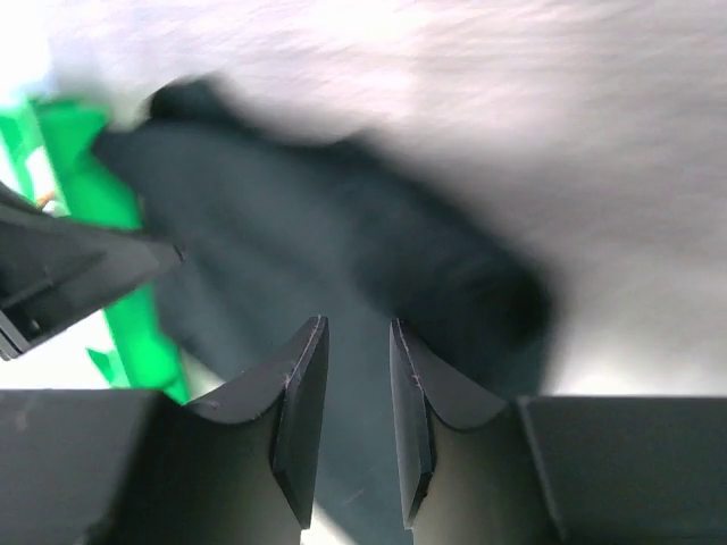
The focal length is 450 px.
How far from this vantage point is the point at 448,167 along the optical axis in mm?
152

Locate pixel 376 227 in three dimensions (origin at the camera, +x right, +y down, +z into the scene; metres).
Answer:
(0.004, -0.016, 0.166)

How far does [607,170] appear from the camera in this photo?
4.58 inches

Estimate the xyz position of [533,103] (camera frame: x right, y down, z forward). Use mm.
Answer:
(47, -47, 124)

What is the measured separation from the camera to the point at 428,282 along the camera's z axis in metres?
0.15

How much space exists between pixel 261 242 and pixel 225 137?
2.30 inches

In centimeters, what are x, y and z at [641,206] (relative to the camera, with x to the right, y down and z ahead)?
(7.1, -1.7, 11.4)

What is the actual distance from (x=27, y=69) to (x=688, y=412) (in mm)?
658

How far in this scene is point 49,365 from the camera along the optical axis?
660 millimetres

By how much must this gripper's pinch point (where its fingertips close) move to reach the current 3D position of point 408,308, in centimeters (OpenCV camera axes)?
(1.8, -0.5, 1.0)

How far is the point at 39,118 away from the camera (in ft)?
1.16

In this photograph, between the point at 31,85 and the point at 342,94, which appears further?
the point at 31,85

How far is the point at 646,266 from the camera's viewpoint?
0.386 feet

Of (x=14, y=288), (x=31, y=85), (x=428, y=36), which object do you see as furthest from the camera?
(x=31, y=85)

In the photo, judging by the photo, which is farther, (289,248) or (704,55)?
(289,248)

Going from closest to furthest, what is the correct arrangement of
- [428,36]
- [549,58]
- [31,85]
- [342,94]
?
[549,58] → [428,36] → [342,94] → [31,85]

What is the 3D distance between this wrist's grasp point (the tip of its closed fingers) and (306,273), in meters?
0.07

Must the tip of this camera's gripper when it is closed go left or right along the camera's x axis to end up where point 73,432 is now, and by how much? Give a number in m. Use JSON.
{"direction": "left", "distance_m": 0.019}

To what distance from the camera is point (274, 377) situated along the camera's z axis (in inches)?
3.51

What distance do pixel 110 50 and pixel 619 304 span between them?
37.4 cm

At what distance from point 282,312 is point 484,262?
0.423 ft

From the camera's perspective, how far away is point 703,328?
113 millimetres

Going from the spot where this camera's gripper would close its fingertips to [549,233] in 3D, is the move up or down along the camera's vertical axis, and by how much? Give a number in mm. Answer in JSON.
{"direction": "up", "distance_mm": 30}

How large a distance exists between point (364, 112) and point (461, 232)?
62mm

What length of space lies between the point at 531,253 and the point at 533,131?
0.124 ft

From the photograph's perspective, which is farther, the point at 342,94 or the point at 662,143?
the point at 342,94

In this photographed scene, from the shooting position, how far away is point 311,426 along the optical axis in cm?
10.5
